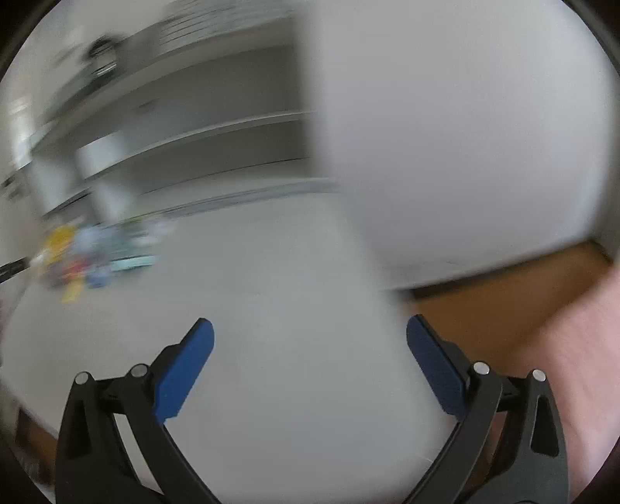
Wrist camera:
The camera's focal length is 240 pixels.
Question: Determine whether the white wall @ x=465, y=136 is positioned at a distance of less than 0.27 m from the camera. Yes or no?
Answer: no

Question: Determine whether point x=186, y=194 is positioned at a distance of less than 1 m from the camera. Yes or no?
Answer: yes

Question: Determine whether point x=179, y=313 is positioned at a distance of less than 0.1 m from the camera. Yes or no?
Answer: no

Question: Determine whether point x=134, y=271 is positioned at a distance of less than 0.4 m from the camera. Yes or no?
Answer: yes

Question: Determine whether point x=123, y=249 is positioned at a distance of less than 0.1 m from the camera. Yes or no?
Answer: no

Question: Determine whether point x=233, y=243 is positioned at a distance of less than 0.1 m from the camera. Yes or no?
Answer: no

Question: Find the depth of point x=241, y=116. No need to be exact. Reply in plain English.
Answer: Roughly 0.45 m from the viewpoint.

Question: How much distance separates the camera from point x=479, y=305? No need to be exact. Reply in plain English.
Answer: The camera is 0.89 m from point x=479, y=305.

